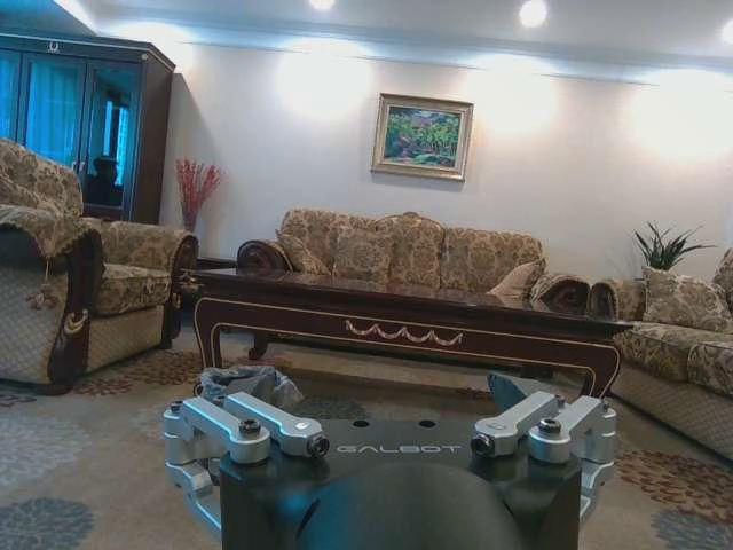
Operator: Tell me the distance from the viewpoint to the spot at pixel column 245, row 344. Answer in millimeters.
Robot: 2821
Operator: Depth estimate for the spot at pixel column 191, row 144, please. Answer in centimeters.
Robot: 387.2
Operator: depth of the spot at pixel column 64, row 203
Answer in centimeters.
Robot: 236.6
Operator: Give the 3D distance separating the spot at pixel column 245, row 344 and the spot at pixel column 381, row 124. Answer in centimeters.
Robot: 215.4
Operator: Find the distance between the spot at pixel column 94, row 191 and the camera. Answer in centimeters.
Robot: 358.7
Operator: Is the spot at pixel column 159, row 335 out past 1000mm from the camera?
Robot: yes
